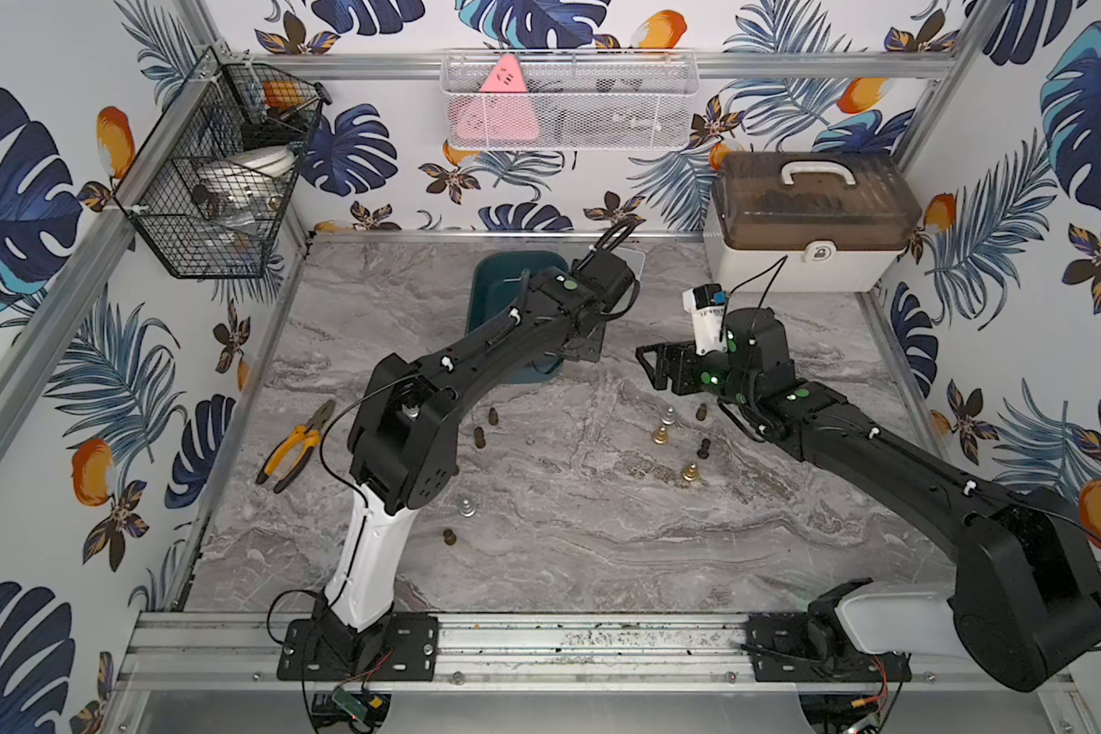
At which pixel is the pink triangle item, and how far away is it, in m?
(507, 116), 0.901 m
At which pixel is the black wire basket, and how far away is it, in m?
(210, 186), 0.828 m
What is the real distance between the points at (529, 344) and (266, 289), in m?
0.763
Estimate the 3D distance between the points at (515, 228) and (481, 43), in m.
0.425
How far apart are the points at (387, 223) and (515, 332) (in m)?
0.775
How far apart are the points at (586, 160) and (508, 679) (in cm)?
86.3
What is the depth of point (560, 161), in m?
1.137
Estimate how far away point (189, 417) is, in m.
0.905
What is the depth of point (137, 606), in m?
0.783
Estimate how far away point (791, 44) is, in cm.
94.3
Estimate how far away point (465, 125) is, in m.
0.915
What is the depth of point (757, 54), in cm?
95.8
